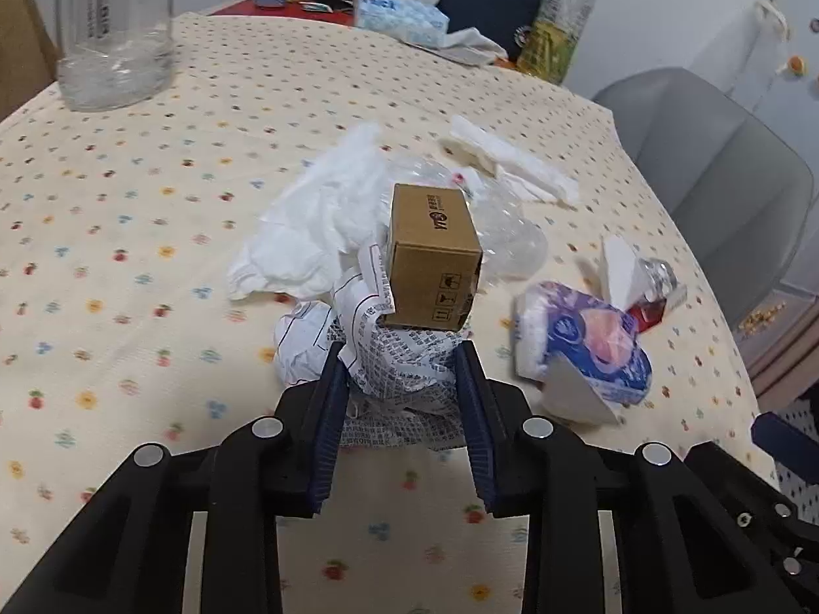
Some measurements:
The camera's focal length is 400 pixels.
Planning a pinch grasp on the small brown cardboard box at pixel [434, 253]: how wide is it in centimeters? A rough figure will do.
2
Determine the length of the small brown cardboard box at pixel [434, 253]. [centimeters] A rough figure will do.
4
How far away does the flowered cloth at pixel [59, 324] sit from the point where this was shot in centimeters? A rough figure will do.
13
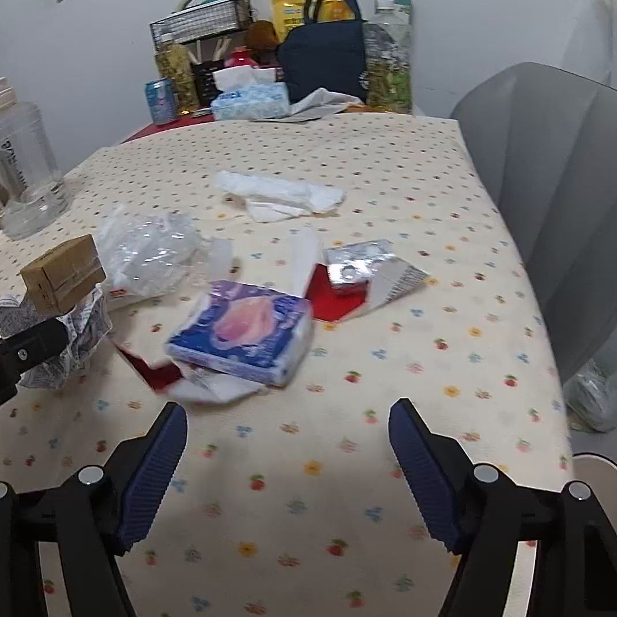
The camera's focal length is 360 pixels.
Planning a pinch grasp on the blue-pink tissue pack at pixel [243, 330]: how wide is it in centimeters? A rough figure will do.
7
How far away does the white tissue at pixel [271, 200] sit from the point where this was shot in centimeters? A rough figure will do.
30
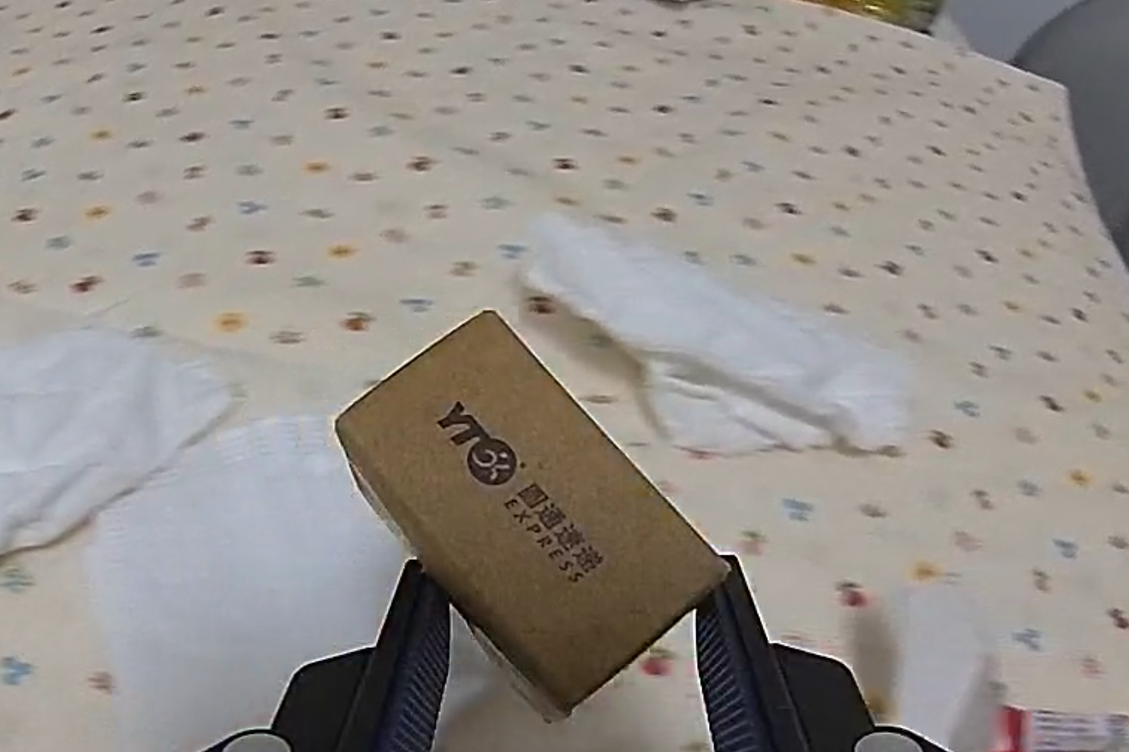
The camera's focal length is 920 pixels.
How far away does the white tissue at pixel [735, 372] sit from the point where this was shot in centimeters? A rough figure will do.
24
